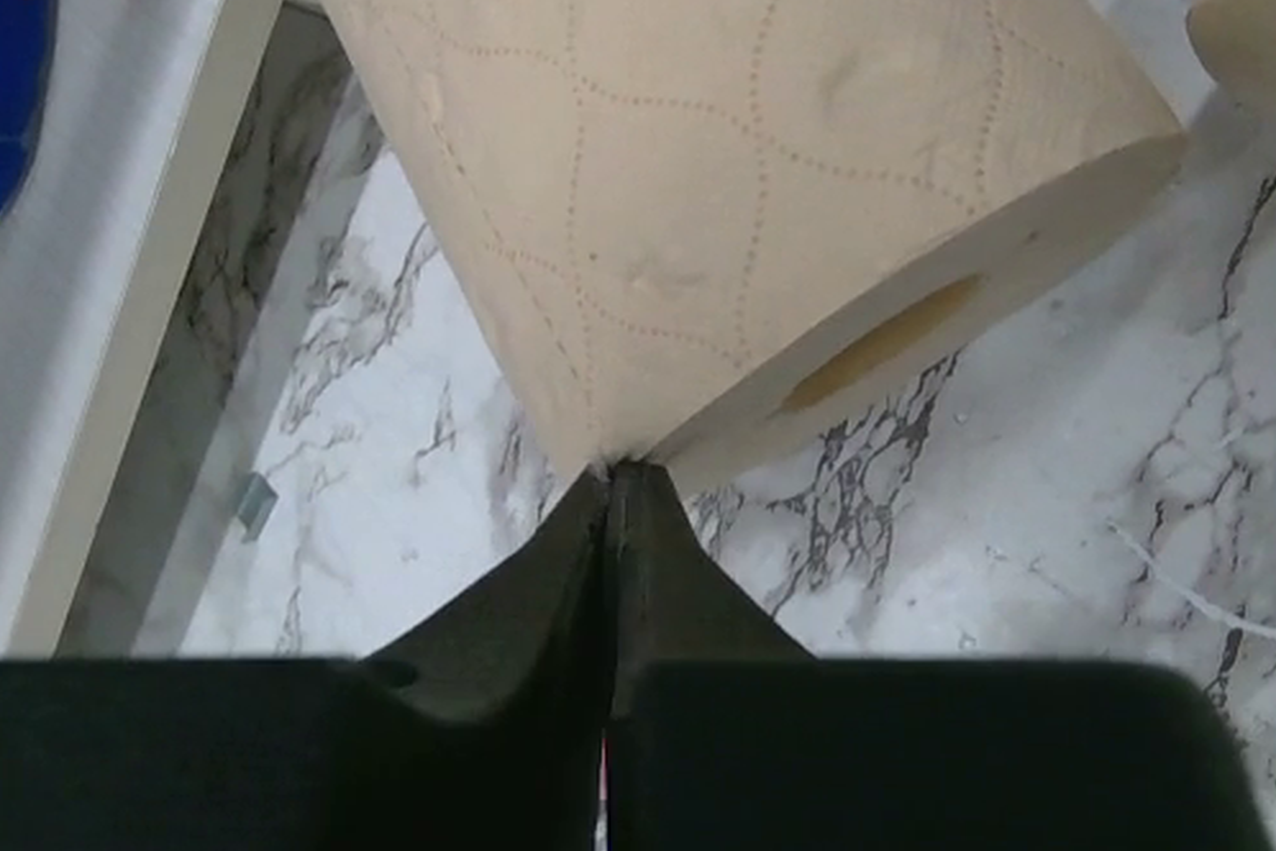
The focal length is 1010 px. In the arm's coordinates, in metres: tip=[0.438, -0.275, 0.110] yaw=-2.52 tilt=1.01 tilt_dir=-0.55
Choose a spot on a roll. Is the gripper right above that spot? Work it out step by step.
Roll: at (752, 103)
Where the gripper would land: (750, 465)
Error right in the picture ≈ 0.030 m
Error up in the picture ≈ 0.049 m
Picture right, in the arm's axes = (cos(yaw), sin(yaw)) = (cos(-2.52), sin(-2.52)) = (-0.813, -0.582)
Picture up, in the arm's axes = (-sin(yaw), cos(yaw)) = (0.582, -0.813)
Move = error right * picture right + error up * picture up = 0.030 * (-0.813, -0.582) + 0.049 * (0.582, -0.813) = (0.004, -0.057) m
Goal = tip + move = (0.438, -0.275) + (0.004, -0.057) = (0.442, -0.332) m
Distance to move = sqrt(0.004^2 + (-0.057)^2) = 0.057 m
Lined up (within 0.02 m)? 0.057 >= 0.02, so no
